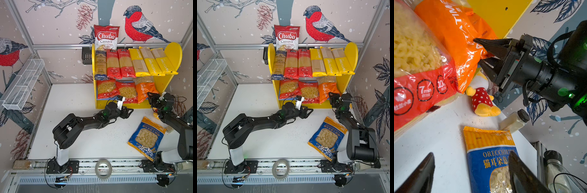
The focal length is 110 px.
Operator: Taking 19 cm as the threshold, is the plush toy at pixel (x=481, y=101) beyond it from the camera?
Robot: yes
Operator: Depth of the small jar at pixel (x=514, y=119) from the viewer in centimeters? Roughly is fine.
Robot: Approximately 39 cm.
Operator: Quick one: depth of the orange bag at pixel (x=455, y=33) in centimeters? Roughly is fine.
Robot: I'd say 18 cm.
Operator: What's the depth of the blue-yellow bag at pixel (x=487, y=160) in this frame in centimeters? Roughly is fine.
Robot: 26 cm, roughly.
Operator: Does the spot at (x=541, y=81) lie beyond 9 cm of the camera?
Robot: yes
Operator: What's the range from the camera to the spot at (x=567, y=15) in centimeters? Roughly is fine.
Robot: I'd estimate 40 cm.
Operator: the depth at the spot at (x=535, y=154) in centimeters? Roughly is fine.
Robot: About 50 cm.
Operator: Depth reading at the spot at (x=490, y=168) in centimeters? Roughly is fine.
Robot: That's 26 cm.
